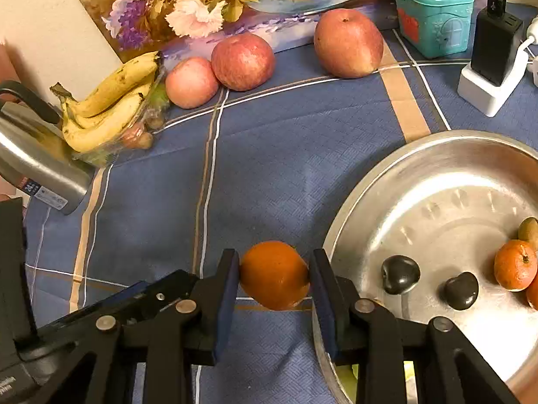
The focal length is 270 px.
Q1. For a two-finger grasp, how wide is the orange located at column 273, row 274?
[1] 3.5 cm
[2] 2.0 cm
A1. [1]

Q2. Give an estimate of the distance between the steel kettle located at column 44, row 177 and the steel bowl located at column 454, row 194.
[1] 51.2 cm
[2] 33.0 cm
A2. [1]

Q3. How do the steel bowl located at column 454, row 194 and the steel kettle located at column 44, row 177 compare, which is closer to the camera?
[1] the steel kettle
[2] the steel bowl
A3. [2]

